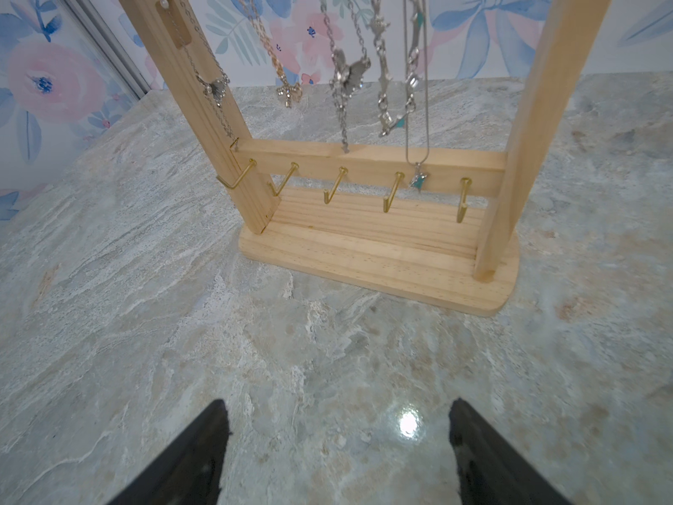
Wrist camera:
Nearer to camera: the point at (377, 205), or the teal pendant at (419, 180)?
The teal pendant at (419, 180)
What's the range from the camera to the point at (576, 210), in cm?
23.5 cm
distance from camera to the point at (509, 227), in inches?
6.7 in
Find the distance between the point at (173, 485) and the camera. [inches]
2.6 in
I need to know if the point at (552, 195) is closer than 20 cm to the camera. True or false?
False
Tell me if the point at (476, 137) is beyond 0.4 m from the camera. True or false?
False
